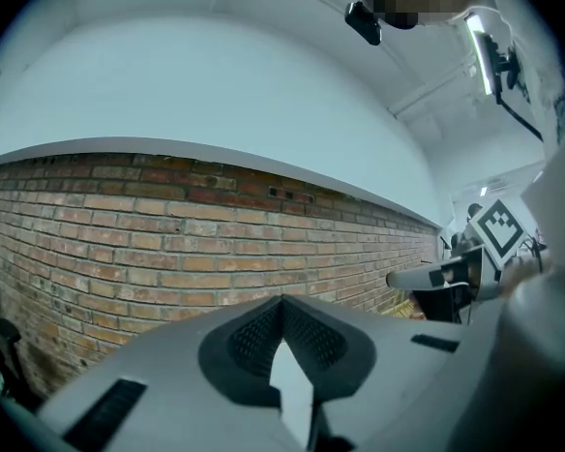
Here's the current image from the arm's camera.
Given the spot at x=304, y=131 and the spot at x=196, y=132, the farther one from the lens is the spot at x=304, y=131.
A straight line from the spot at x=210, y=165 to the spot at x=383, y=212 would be 45 inches long.
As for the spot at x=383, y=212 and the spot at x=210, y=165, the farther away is the spot at x=383, y=212.
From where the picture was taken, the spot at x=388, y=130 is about 43 inches away.
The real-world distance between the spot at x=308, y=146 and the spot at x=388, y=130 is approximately 49 inches.
